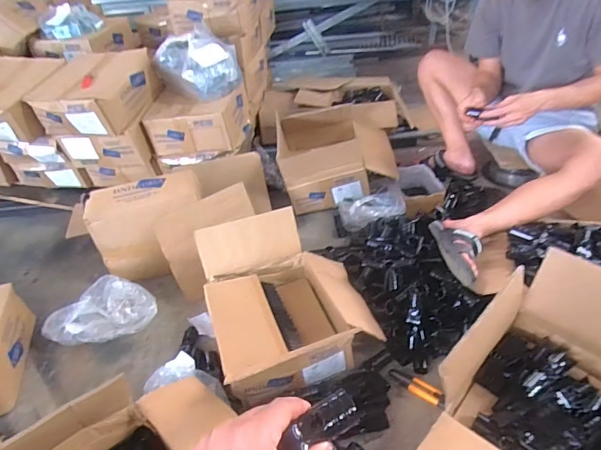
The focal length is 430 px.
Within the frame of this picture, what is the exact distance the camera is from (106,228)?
3.991 ft

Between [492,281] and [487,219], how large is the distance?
0.193 metres

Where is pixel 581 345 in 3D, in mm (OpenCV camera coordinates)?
(562, 242, 855)

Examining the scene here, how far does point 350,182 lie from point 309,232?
0.222 meters

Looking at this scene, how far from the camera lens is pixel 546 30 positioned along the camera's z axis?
1317 mm

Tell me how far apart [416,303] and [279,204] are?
32.42 inches

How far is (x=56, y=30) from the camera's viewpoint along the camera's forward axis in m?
1.864

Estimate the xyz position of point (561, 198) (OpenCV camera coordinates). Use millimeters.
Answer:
(673, -70, 1100)

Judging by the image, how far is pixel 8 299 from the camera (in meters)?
1.158

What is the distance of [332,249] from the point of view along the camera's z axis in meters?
1.334

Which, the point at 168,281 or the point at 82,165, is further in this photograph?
the point at 82,165

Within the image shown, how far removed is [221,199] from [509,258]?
80.1cm

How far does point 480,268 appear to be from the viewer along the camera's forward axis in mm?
1055

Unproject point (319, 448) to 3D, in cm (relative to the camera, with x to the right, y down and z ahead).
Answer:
(1.6, 18.9, 36.1)

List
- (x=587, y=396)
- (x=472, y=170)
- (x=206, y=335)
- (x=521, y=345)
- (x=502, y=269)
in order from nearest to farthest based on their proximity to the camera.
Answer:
(x=587, y=396) < (x=521, y=345) < (x=502, y=269) < (x=206, y=335) < (x=472, y=170)

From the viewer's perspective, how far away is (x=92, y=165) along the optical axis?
1.571m

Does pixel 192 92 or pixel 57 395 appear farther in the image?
pixel 192 92

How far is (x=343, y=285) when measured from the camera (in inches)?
43.60

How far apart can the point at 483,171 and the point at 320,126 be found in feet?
2.196

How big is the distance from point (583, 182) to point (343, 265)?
2.187 feet

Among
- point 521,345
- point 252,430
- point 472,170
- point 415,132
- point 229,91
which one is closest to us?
point 252,430

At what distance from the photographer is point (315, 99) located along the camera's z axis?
195.3 centimetres

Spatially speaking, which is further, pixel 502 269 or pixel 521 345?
pixel 502 269
